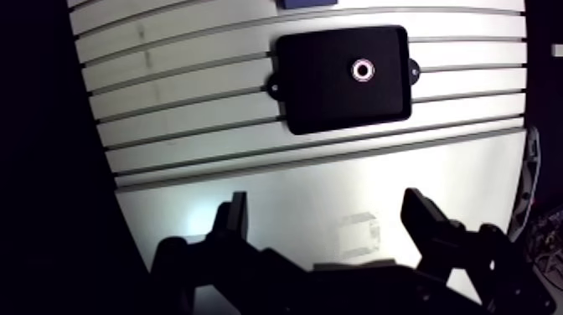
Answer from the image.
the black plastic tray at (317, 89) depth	466 mm.
